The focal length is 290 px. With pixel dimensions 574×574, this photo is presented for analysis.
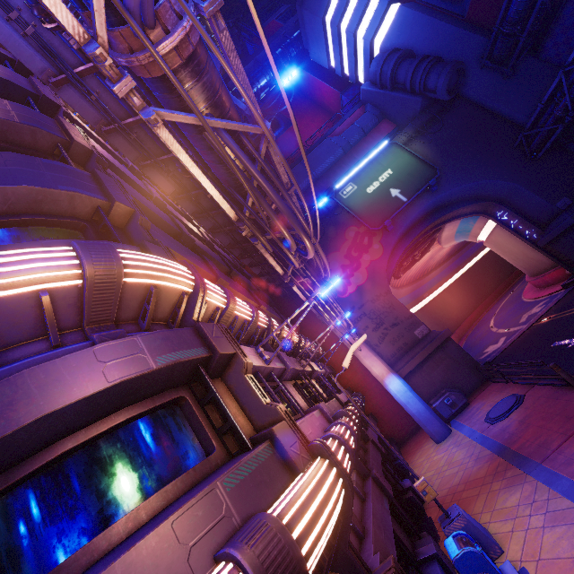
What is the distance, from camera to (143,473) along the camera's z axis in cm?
379

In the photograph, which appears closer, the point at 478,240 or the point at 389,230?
the point at 389,230

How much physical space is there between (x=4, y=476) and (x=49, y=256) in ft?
8.99

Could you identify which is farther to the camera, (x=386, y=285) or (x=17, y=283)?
(x=386, y=285)

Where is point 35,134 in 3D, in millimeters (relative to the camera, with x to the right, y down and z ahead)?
(-6530, -3946, 7449)

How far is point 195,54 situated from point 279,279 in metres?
17.4

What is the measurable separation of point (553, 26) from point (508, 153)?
26.7ft

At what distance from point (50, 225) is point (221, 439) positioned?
5.66 meters

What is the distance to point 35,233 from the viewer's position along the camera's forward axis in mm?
5789

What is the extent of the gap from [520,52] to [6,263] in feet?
111

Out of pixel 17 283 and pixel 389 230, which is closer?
pixel 17 283

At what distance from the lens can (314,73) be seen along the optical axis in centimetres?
3969

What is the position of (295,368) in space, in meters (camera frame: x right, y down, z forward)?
(0.32, 3.01, 10.63)

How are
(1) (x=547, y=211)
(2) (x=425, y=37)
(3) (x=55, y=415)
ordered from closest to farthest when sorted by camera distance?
1. (3) (x=55, y=415)
2. (1) (x=547, y=211)
3. (2) (x=425, y=37)

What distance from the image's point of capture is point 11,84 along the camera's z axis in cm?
864

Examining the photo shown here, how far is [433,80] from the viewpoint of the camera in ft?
77.3

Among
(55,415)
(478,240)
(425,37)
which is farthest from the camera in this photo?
(478,240)

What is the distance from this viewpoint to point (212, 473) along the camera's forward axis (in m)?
3.98

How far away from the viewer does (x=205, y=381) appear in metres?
4.76

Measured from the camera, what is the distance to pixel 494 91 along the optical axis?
24234 mm

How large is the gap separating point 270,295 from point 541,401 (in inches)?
792

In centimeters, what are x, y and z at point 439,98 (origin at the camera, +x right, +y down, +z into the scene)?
(1285, -1586, 2411)

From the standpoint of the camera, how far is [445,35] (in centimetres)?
2564
